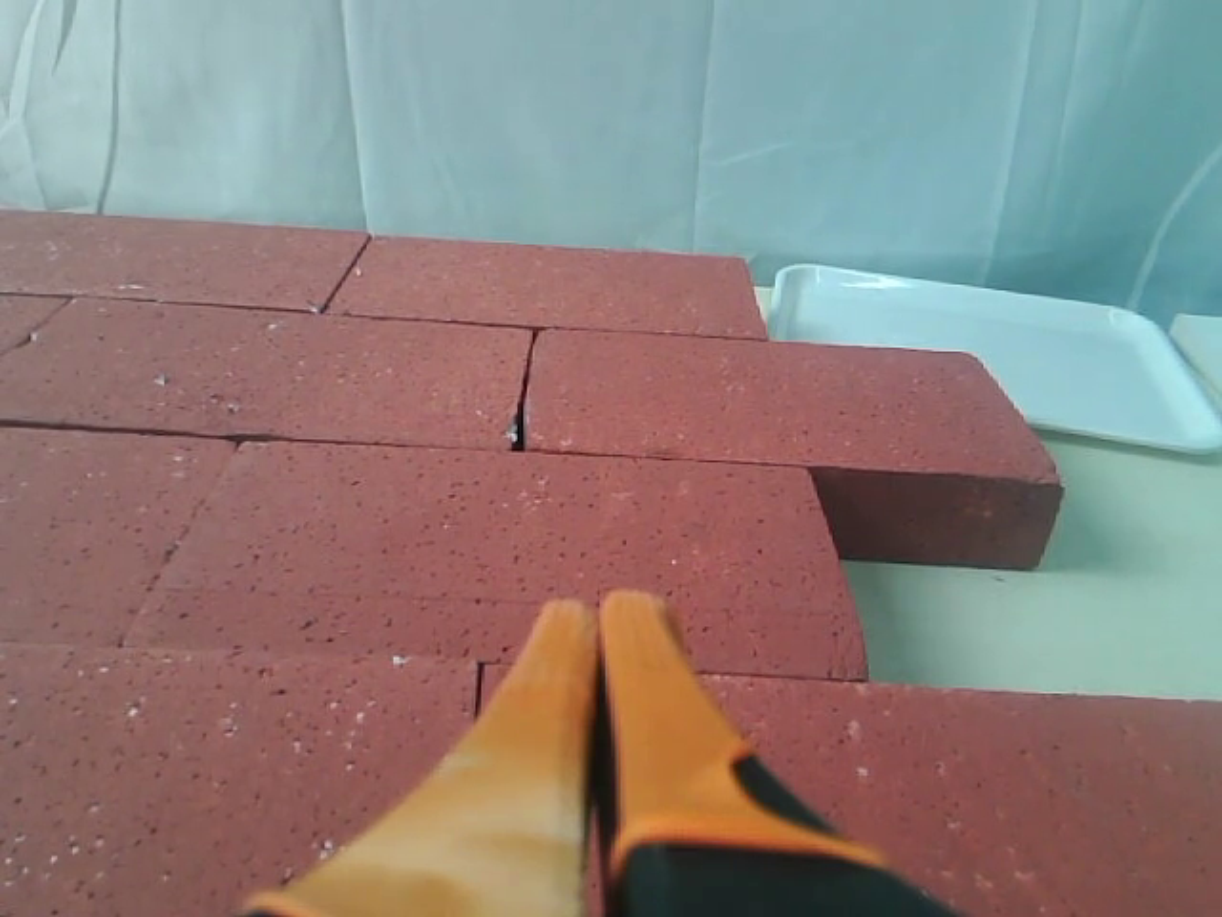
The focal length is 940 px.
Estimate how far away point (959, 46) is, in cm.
64.4
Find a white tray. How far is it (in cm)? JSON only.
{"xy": [1083, 367], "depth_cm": 61.4}
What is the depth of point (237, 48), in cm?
67.8
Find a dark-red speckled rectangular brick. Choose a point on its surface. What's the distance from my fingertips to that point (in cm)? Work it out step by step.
Where the fingertips would meet: pixel (603, 668), depth ~ 12.0 cm
Dark-red speckled rectangular brick: pixel (405, 277), depth ~ 54.7 cm
Forward = object depth - fingertip depth = 54.7 - 12.0 = 42.7 cm
Right of the fingertips ~ -11.7 cm
Down from the fingertips ~ -11.3 cm
Distance = sqrt(forward**2 + right**2 + down**2) = sqrt(42.7**2 + (-11.7)**2 + (-11.3)**2) = 45.7 cm
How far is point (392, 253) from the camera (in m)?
0.579
